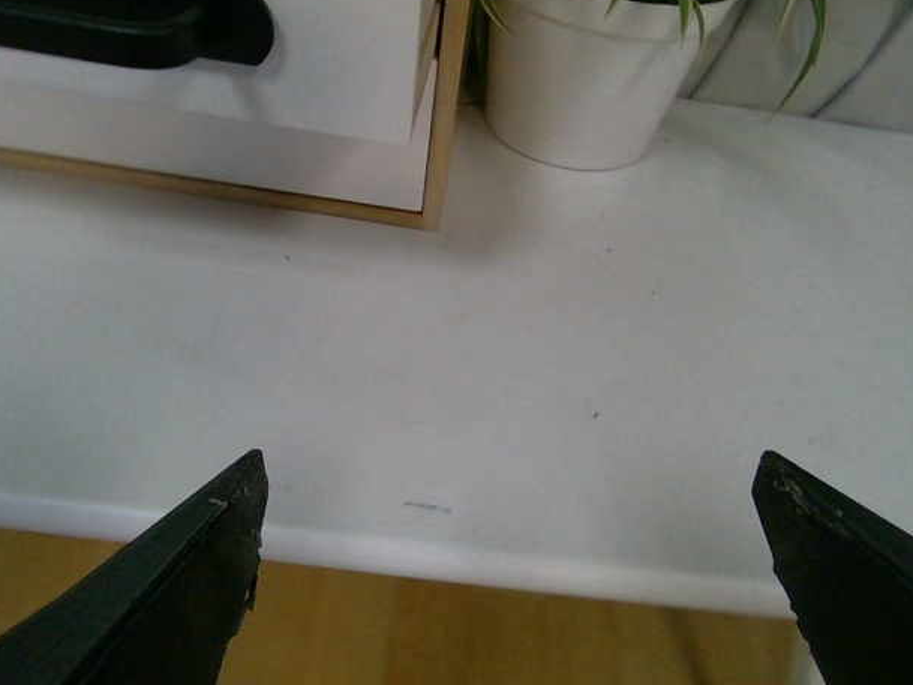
Counting only the direction the gripper points, the drawer at 345,56 is ahead of the jaw tips by 16 centimetres.
In the eye-in-hand camera, the up/down gap between the gripper's aim and the drawer at 345,56 is 5 centimetres up.
The arm's lateral step to align the jaws with the drawer at 345,56 is 5 centimetres left.
